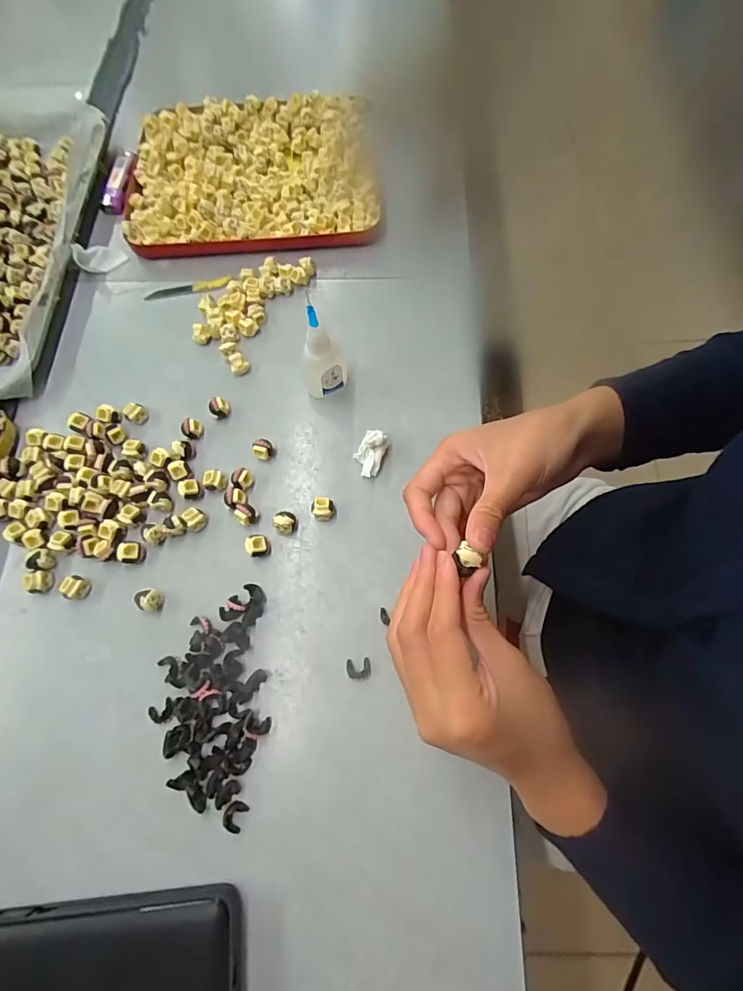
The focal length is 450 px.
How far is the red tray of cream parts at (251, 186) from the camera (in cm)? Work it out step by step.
Opposite edges: (124, 207), (379, 191)
Physical span ~ 25.7 cm
Span in pixels = sqrt((379 - 124)**2 + (207 - 191)**2) = 256 px
Depth = focal length * physical span / span in pixels = 450 * 25.7 / 256 = 45.2 cm
